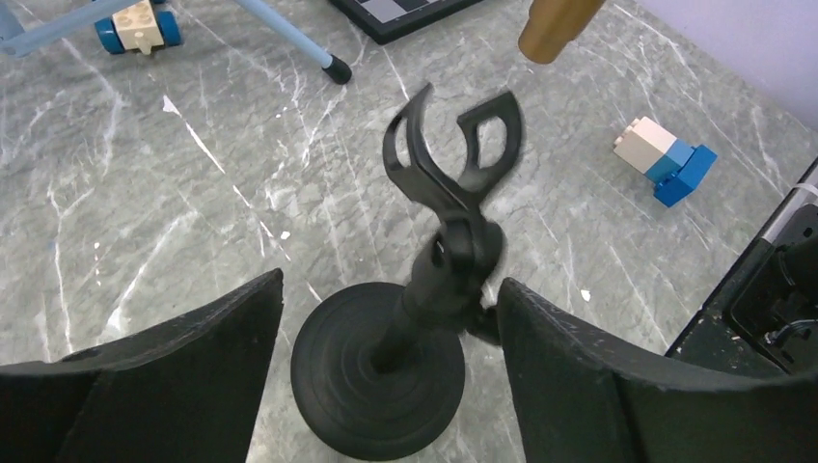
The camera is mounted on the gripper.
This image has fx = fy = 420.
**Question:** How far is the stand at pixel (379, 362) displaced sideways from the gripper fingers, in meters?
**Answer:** 0.012 m to the left

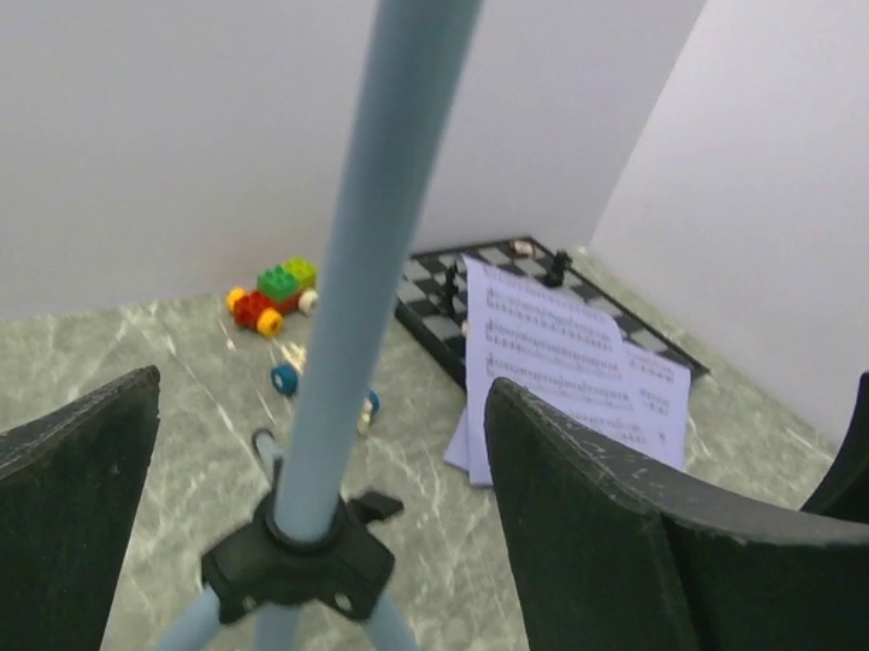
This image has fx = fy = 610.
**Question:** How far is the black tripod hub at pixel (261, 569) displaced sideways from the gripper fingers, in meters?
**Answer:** 0.020 m to the left

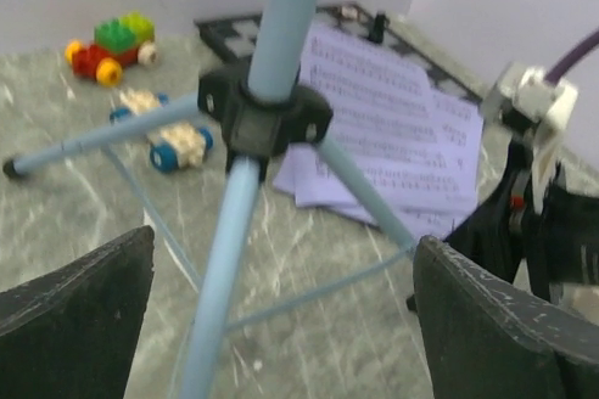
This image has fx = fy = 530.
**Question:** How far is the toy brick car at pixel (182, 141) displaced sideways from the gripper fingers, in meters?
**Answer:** 0.115 m to the left

